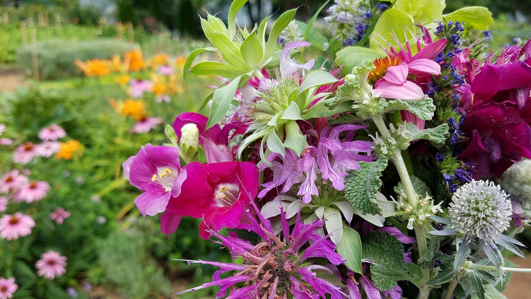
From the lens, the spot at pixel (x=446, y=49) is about 21.7 cm away.
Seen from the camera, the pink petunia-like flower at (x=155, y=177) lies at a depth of 24.2 cm.
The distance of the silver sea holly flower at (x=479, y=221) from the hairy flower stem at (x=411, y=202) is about 2.7 cm.
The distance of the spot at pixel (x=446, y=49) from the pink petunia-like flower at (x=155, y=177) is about 15.6 cm.
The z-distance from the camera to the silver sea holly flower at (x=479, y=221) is 19.0 cm.
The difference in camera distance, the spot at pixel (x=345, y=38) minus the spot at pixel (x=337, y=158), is 5.7 cm.
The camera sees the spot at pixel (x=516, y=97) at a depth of 21.0 cm.
